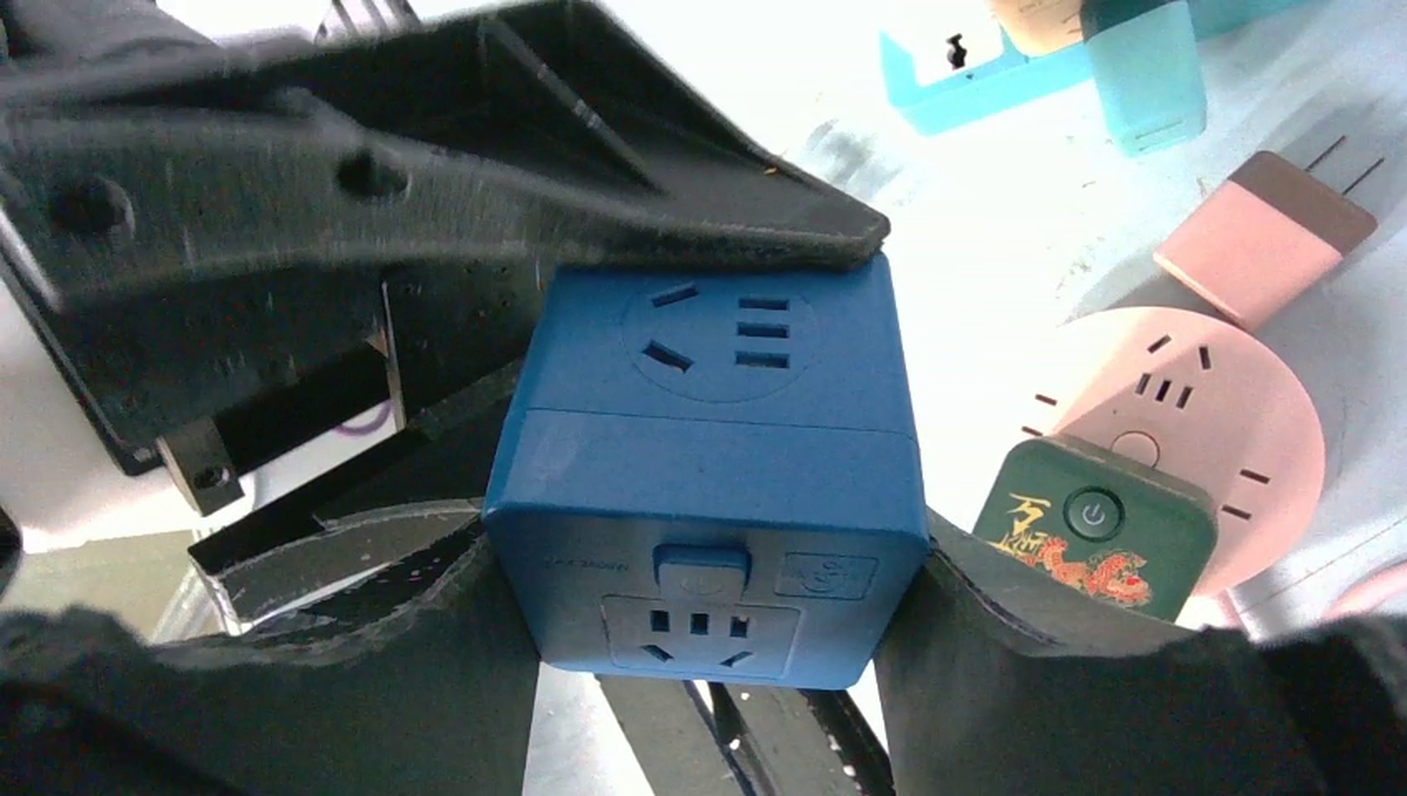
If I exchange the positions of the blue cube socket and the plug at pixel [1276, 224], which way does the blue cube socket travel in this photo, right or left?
right

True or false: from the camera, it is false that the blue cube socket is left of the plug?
false

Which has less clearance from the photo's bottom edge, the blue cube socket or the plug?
the blue cube socket

